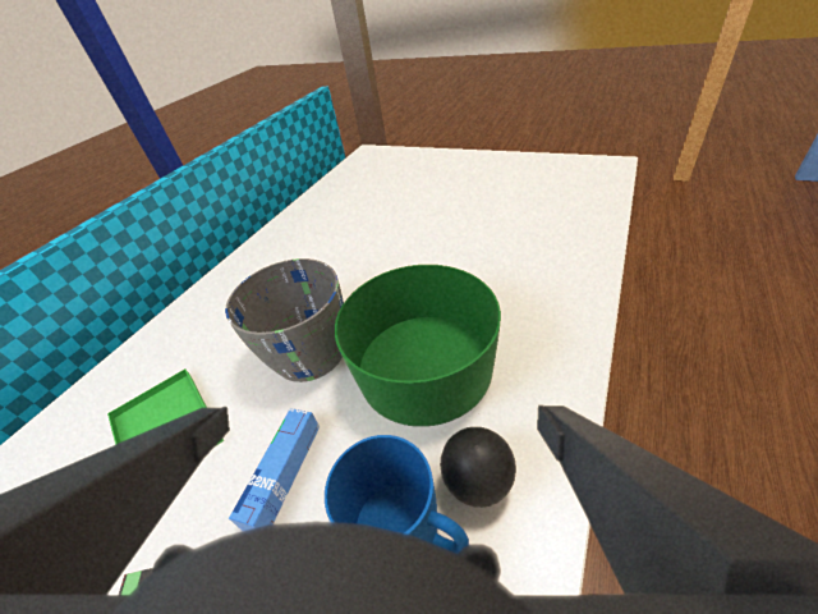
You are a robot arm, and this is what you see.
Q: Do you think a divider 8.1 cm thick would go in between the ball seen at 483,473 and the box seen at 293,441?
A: yes
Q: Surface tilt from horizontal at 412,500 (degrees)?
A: 0
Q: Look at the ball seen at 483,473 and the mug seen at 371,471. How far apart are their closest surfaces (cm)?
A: 1.2
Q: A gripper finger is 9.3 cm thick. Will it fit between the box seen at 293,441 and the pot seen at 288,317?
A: no
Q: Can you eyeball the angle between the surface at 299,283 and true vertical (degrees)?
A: 7
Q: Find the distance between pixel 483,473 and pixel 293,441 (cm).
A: 19.0
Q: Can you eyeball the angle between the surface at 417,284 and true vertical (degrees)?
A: 5
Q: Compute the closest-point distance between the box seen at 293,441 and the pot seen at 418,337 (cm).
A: 5.5
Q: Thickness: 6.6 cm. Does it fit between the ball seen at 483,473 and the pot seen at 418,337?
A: no
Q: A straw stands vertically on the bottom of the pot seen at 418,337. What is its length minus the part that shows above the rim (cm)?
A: 8.1
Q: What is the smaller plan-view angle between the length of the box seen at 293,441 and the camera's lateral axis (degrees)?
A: 74
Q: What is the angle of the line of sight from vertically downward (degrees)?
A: 48
